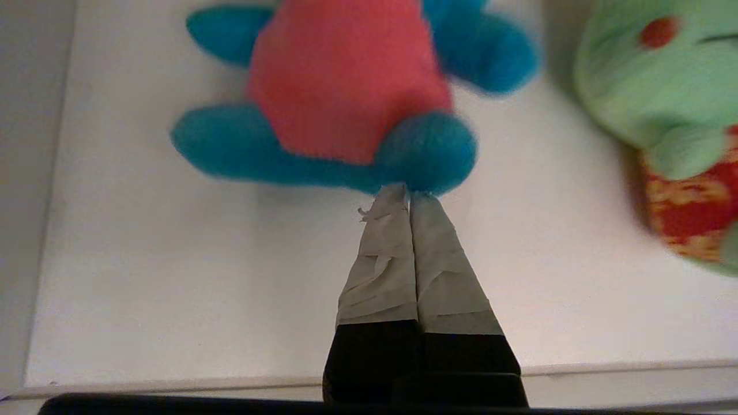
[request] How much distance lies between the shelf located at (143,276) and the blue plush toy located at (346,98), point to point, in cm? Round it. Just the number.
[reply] 12
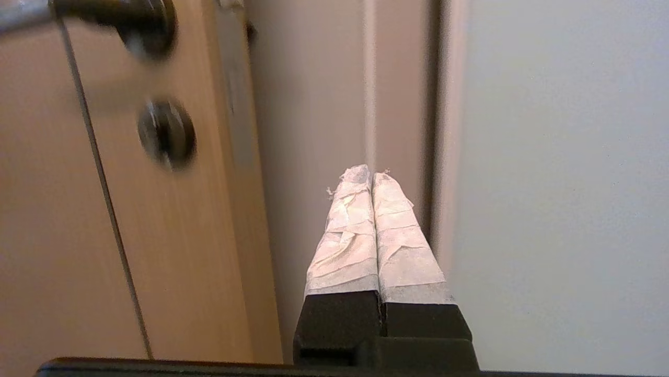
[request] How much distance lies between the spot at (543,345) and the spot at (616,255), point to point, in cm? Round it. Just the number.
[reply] 11
